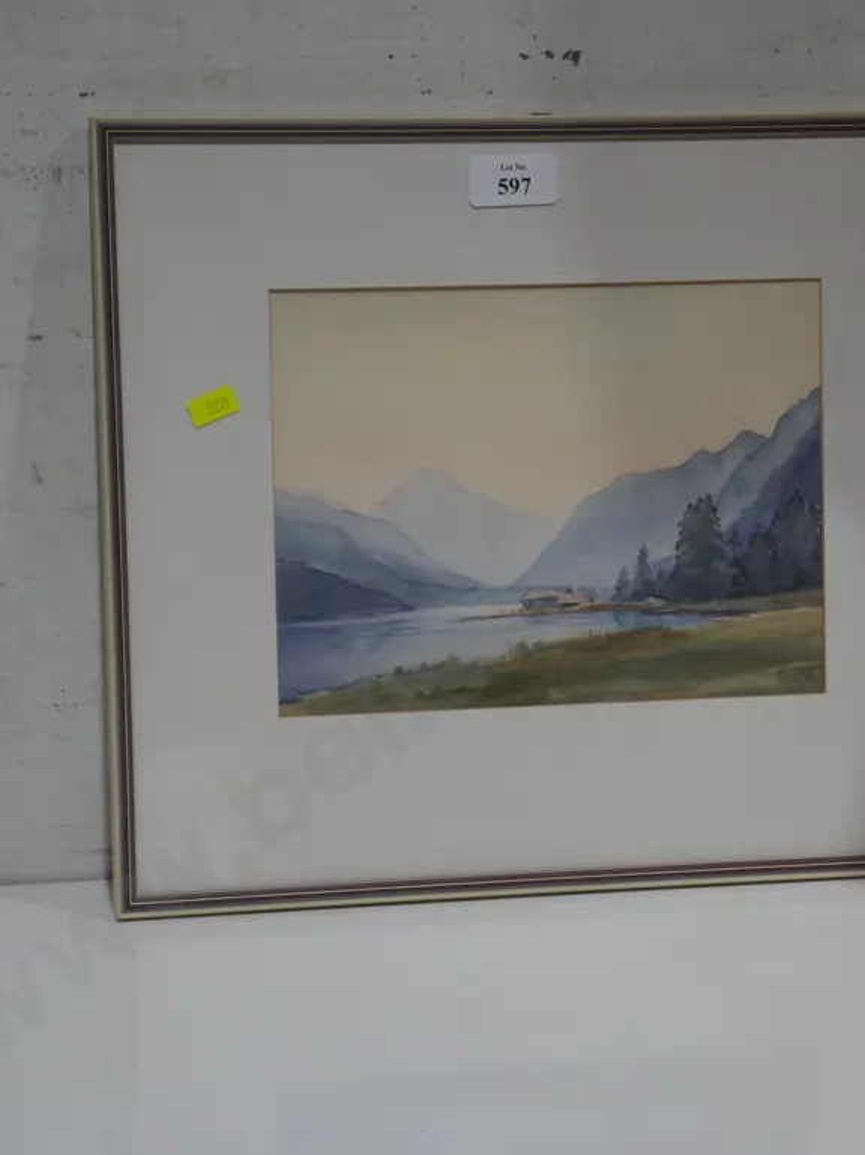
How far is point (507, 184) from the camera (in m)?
1.620
